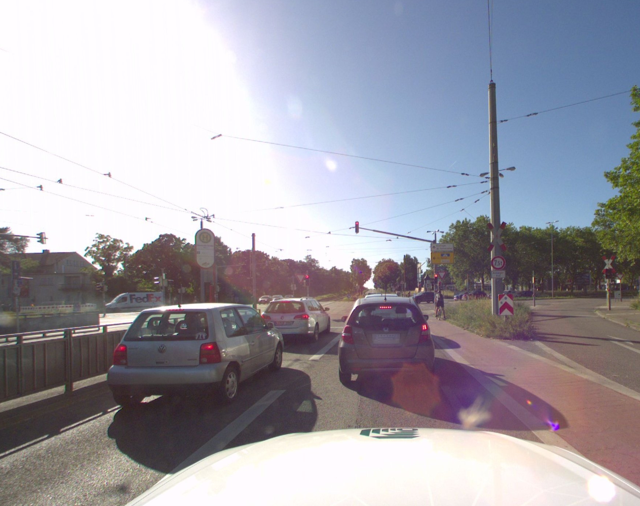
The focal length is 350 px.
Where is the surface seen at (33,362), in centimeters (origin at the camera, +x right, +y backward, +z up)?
(-400, -576, -159)

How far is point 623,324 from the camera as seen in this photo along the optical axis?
13947 millimetres

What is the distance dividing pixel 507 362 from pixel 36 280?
87295mm

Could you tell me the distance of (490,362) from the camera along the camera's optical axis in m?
7.01

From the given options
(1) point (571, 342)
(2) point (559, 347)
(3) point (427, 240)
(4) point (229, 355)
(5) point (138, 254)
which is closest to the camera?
(4) point (229, 355)

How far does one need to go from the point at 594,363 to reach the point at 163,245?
71.8 m

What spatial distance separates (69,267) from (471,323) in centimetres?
9823

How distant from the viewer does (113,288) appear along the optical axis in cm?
5816

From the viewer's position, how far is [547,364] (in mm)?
6546

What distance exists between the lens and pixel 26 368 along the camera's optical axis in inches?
223

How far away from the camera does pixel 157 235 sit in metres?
72.2

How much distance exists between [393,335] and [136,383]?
3.65 m

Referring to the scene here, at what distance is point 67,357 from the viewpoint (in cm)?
632

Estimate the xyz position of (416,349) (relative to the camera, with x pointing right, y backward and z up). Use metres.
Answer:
(1.60, -5.51, -1.56)

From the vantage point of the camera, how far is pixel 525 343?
31.5ft

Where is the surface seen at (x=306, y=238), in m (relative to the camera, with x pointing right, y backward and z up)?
(-0.68, -24.17, 0.89)

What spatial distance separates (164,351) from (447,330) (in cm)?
1151

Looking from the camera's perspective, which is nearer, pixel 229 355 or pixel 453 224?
pixel 229 355

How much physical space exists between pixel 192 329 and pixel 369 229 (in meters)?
22.6

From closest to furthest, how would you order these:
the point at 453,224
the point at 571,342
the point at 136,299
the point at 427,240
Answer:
the point at 571,342, the point at 427,240, the point at 136,299, the point at 453,224

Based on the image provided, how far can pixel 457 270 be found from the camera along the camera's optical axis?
7222 centimetres

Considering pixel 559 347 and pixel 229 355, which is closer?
pixel 229 355

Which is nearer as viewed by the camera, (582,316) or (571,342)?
(571,342)
